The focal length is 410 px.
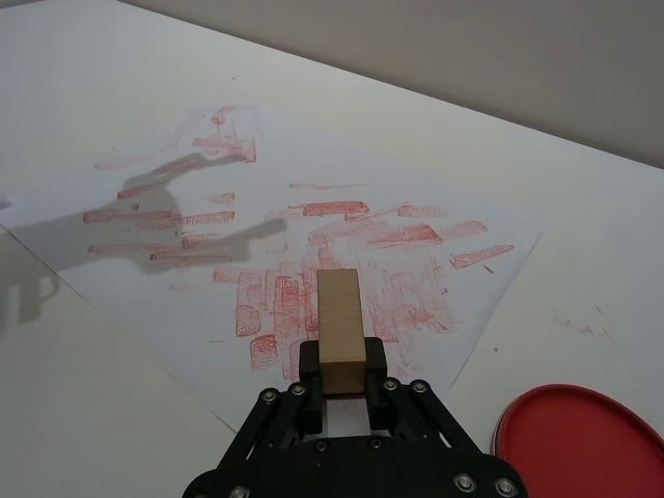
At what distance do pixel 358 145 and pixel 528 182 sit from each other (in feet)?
0.391

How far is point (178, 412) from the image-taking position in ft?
0.603

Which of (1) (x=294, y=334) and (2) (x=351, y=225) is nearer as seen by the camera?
(1) (x=294, y=334)

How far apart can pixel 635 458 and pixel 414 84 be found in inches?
13.10

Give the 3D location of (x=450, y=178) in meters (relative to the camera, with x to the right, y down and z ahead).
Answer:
(0.078, -0.047, 0.273)

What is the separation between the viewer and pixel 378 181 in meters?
0.273

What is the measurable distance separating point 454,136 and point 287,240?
0.156 m

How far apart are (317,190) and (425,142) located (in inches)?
3.72

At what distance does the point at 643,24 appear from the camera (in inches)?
10.65

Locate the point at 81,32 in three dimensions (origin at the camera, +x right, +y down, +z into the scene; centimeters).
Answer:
(-27.6, -23.6, 44.1)

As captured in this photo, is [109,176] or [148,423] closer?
[148,423]

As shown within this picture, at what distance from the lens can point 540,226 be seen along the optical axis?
247 mm

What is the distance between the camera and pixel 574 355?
19.6 centimetres

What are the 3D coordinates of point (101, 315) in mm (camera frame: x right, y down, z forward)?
(-123, 35, 214)

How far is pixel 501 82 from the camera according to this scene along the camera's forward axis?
340 millimetres

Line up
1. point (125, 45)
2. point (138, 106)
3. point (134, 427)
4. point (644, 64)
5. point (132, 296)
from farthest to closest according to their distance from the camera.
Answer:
point (125, 45) → point (138, 106) → point (644, 64) → point (132, 296) → point (134, 427)

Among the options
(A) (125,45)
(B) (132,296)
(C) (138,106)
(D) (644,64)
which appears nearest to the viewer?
(B) (132,296)

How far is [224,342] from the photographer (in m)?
0.204

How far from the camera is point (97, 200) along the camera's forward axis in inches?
10.54

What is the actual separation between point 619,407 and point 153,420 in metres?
0.198

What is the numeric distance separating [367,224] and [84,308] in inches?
6.46

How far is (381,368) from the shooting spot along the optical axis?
157 mm

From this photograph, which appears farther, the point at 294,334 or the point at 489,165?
the point at 489,165
